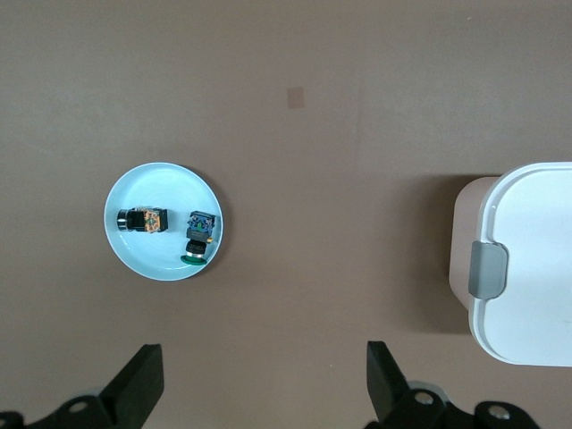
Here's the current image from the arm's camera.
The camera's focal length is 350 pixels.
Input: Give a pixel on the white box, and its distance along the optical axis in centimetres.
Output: (527, 259), 37.9 cm
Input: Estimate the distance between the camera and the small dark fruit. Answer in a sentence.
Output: This image doesn't seem to have a small dark fruit in it.
